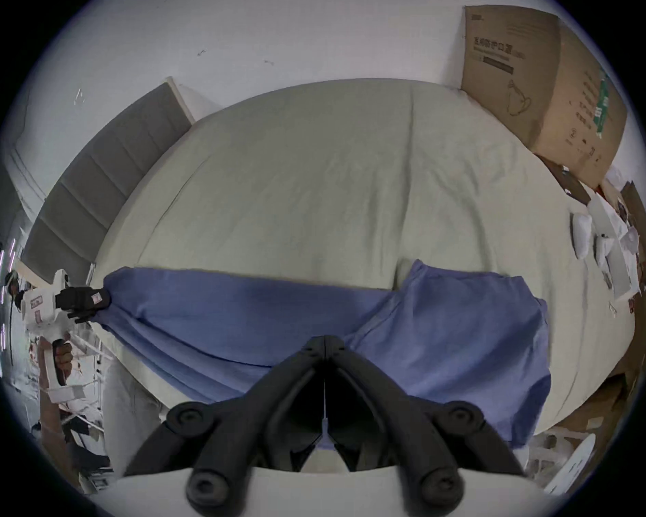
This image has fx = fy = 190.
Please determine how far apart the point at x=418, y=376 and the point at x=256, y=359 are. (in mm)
151 mm
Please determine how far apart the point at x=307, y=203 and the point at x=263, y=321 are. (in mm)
158 mm
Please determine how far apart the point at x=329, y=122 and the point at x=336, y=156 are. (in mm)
155 mm
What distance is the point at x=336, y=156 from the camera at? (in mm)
296 mm
